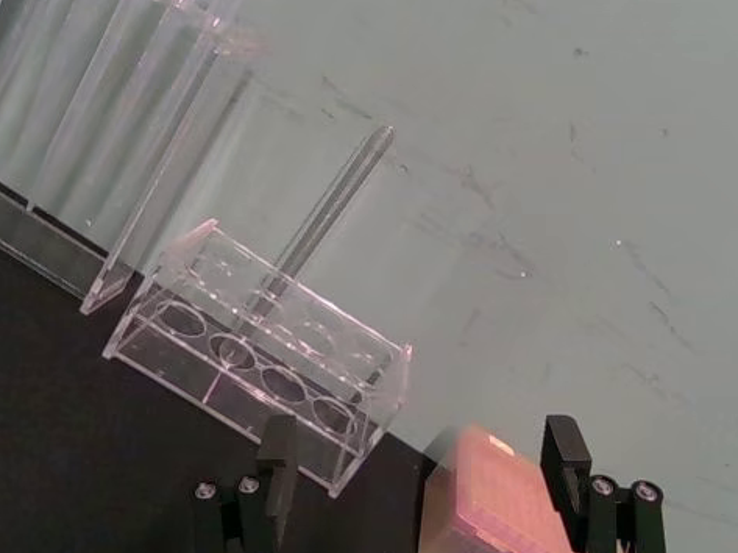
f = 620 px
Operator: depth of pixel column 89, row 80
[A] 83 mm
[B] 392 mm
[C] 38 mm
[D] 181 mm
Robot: B
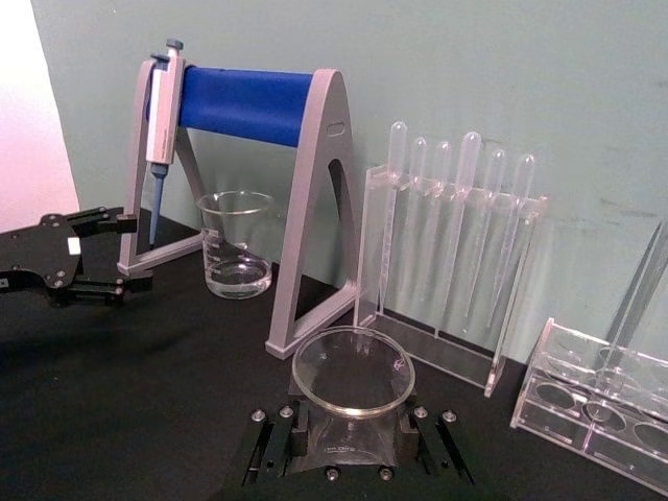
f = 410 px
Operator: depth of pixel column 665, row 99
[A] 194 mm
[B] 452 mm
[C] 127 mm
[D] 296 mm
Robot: D
